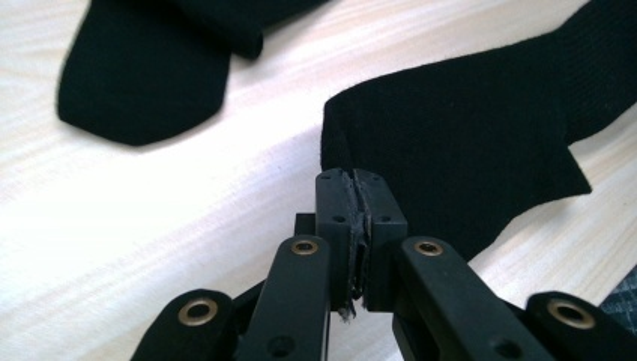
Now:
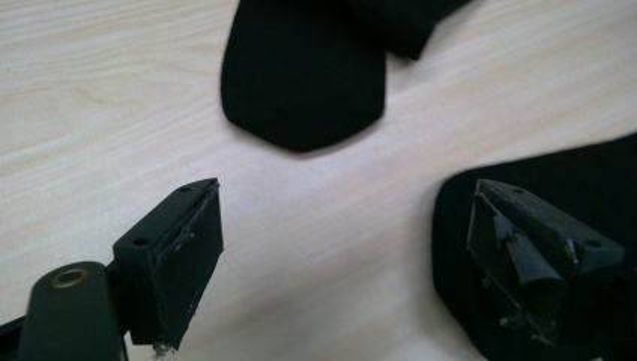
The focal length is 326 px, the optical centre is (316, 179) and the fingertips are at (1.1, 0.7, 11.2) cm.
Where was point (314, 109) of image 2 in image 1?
[151, 106]
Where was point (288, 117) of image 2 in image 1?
[124, 114]
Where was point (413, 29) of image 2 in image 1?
[242, 31]
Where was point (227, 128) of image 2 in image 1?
[62, 127]
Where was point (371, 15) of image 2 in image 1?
[202, 20]
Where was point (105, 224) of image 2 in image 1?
out of view
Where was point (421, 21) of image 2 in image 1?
[247, 24]
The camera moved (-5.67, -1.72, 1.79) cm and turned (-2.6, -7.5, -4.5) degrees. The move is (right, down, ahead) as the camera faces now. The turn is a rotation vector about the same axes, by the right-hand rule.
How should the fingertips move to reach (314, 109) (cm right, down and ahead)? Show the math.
In image 1: (151, 106)
Lens distortion: small
Without the rotation = (151, 106) rotated by (2.6, 7.5, 4.5) degrees = (206, 84)
Shift in x = 206 − 314 = -108 px
Pixels from centre = 206 − 316 = -110 px
Depth = (focal length × move right − pixels from centre × move ahead) / shift = (326 × (-5.67) − (-110) × 1.79) / (-108) = (-1848.42 − (-196.9)) / (-108) = -1651.52 / (-108) = 15.3 cm
Right of the camera = (x − centre x) × depth / focal length = (314 − 316) × 15.3 / 326 = -0.1 cm
Down from the camera = (y − centre y) × depth / focal length = (109 − 179) × 15.3 / 326 = -3.3 cm
Offset = (right, down, depth) − fingertips = (-0.1, -3.3, 15.3) − (1.1, 0.7, 11.2) = (-1.2, -4.0, 4.1) cm
Is that point where the fingertips would close? no
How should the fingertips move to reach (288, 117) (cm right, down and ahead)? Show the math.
In image 1: (124, 114)
Lens distortion: small
Without the rotation = (124, 114) rotated by (2.6, 7.5, 4.5) degrees = (182, 91)
Shift in x = 182 − 288 = -106 px
Pixels from centre = 182 − 316 = -134 px
Depth = (focal length × move right − pixels from centre × move ahead) / shift = (326 × (-5.67) − (-134) × 1.79) / (-106) = (-1848.42 − (-239.86)) / (-106) = -1608.56 / (-106) = 15.2 cm
Right of the camera = (x − centre x) × depth / focal length = (288 − 316) × 15.2 / 326 = -1.3 cm
Down from the camera = (y − centre y) × depth / focal length = (117 − 179) × 15.2 / 326 = -2.9 cm
Offset = (right, down, depth) − fingertips = (-1.3, -2.9, 15.2) − (1.1, 0.7, 11.2) = (-2.4, -3.6, 4.0) cm
Is that point where the fingertips would close? no
